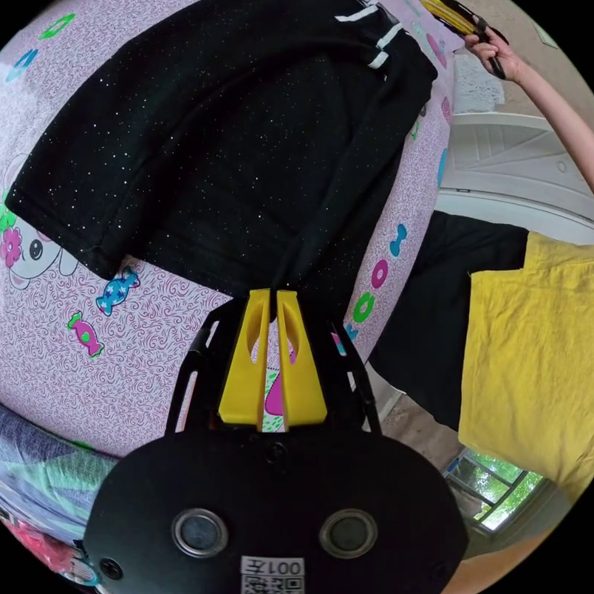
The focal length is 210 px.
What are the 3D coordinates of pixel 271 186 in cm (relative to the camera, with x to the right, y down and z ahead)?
(-2.2, -10.0, 17.2)

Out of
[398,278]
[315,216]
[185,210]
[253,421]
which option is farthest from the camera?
[398,278]

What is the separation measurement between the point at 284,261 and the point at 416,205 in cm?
28.3

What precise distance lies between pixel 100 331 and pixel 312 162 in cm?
25.9

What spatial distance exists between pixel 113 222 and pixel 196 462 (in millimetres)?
158

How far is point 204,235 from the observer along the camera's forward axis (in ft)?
0.512

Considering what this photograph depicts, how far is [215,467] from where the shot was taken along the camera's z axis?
0.041 m

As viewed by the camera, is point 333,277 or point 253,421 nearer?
point 253,421

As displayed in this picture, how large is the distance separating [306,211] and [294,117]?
9.8cm

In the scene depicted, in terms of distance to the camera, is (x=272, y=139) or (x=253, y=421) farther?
(x=272, y=139)

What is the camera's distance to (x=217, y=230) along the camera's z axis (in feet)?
0.528

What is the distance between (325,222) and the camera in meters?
0.203

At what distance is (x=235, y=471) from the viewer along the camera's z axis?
4.1 cm

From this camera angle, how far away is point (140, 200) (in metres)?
0.112

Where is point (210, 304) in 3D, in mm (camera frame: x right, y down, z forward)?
(-80, 6, 181)

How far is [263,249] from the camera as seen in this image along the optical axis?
0.611ft

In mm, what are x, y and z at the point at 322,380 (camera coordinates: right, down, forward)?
(10, 32, 77)

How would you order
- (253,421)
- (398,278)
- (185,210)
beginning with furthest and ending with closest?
(398,278), (185,210), (253,421)

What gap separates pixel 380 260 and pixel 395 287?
0.080 meters

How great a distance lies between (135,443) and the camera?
176 mm

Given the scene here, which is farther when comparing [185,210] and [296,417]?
[185,210]

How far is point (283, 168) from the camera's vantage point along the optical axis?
171mm

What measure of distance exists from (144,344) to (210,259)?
10.3cm
